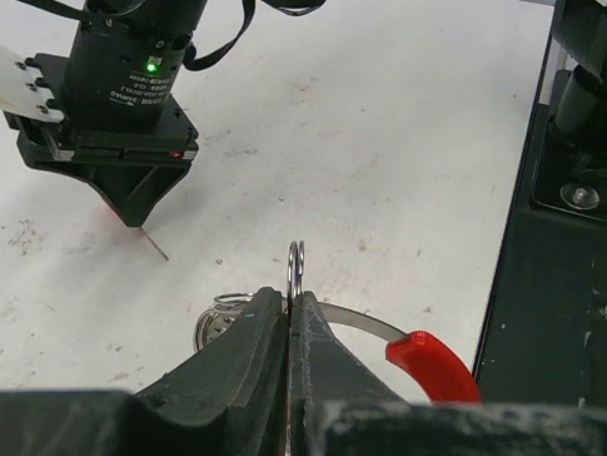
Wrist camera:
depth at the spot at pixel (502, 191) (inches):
17.8
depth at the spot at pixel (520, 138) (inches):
19.5
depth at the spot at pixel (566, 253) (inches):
16.0
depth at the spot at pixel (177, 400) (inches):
2.9
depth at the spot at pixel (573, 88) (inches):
17.1
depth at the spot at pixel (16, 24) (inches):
25.2
